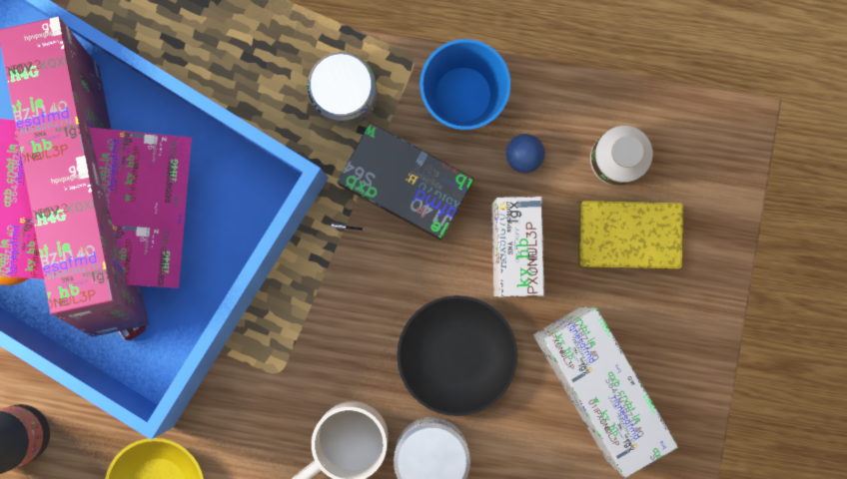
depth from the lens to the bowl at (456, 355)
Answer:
Roughly 2.13 m
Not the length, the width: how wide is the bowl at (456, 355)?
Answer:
Roughly 0.12 m
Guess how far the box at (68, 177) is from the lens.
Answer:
Roughly 1.89 m
